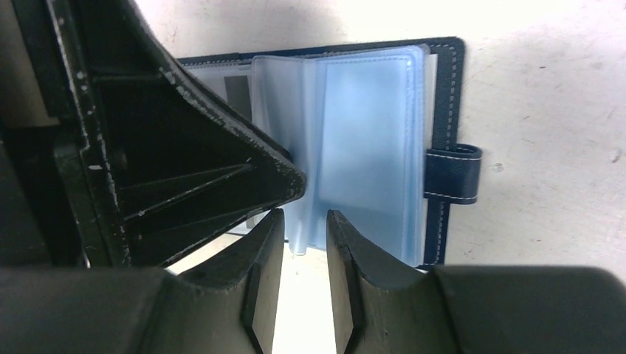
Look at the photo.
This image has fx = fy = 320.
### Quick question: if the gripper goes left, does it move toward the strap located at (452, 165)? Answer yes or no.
No.

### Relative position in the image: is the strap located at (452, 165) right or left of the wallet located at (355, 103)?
Right.

